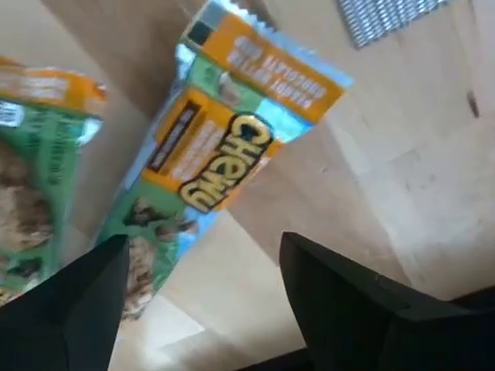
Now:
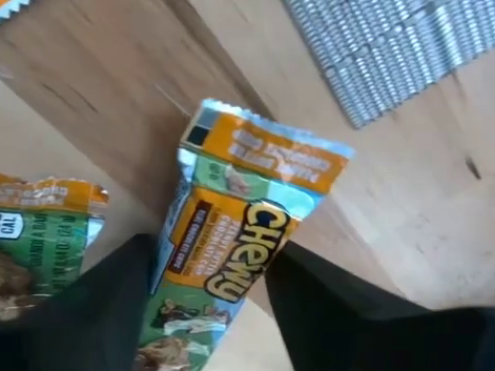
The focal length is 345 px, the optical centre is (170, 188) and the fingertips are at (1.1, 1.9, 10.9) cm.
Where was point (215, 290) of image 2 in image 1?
[188, 197]
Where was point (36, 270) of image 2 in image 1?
[33, 163]
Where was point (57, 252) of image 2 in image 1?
[54, 146]
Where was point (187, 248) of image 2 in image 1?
[168, 148]
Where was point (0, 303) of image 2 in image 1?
out of view
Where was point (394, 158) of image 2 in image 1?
[393, 85]
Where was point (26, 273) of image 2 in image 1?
[24, 165]
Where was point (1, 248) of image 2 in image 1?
[1, 136]
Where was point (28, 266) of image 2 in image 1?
[26, 157]
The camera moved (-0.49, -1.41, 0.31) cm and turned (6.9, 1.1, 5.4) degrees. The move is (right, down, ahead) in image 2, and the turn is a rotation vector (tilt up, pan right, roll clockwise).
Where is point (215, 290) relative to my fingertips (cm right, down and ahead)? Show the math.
In image 1: (188, 197)
Lens distortion: small
Corrected for the turn = (188, 197) rotated by (-6.9, -1.1, -5.4) degrees = (184, 237)
Disparity in y = 237 − 290 = -53 px
Pixels from centre = 237 − 188 = 49 px
Depth = (focal length × move down − pixels from centre × move ahead) / disparity = (345 × (-1.41) − 49 × 0.31) / (-53) = (-486.45 − 15.19) / (-53) = -501.64 / (-53) = 9.5 cm
Right of the camera = (x − centre x) × depth / focal length = (215 − 170) × 9.5 / 345 = 1.2 cm
Down from the camera = (y − centre y) × depth / focal length = (290 − 188) × 9.5 / 345 = 2.8 cm
From the fingertips = (right, down, depth) − fingertips = (1.2, 2.8, 9.5) − (1.1, 1.9, 10.9) = (0.1, 0.9, -1.4) cm
Between the fingers? yes
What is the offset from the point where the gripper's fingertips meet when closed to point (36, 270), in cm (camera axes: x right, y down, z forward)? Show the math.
In image 1: (33, 163)
Lens distortion: small
Corrected for the turn = (33, 163) rotated by (-6.9, -1.1, -5.4) degrees = (25, 218)
Disparity in y = 218 − 270 = -52 px
Pixels from centre = 218 − 188 = 30 px
Depth = (focal length × move down − pixels from centre × move ahead) / disparity = (345 × (-1.41) − 30 × 0.31) / (-52) = (-486.45 − 9.3) / (-52) = -495.75 / (-52) = 9.5 cm
Right of the camera = (x − centre x) × depth / focal length = (36 − 170) × 9.5 / 345 = -3.7 cm
Down from the camera = (y − centre y) × depth / focal length = (270 − 188) × 9.5 / 345 = 2.3 cm
From the fingertips = (right, down, depth) − fingertips = (-3.7, 2.3, 9.5) − (1.1, 1.9, 10.9) = (-4.8, 0.4, -1.4) cm
Between the fingers? maybe
